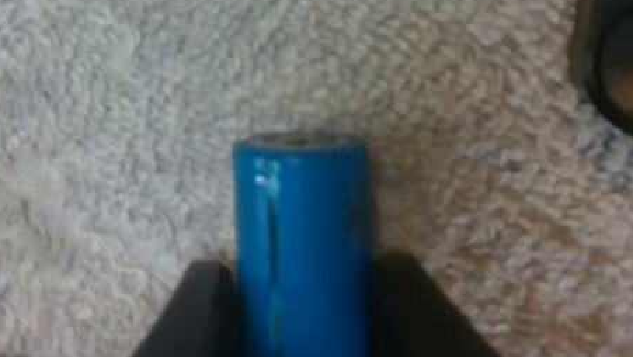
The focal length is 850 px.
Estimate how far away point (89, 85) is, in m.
0.13
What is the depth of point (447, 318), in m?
0.08
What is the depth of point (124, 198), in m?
0.13
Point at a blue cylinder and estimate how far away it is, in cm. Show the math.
Pixel: (301, 183)
Endpoints: (238, 261), (370, 256)
Size in pixels = √((370 − 238)² + (261 − 256)²) = 132 px
True size ≈ 1.4 cm
Distance = focal length × true size ÷ size in pixels = 850 × 1.4 ÷ 132 = 9.0 cm
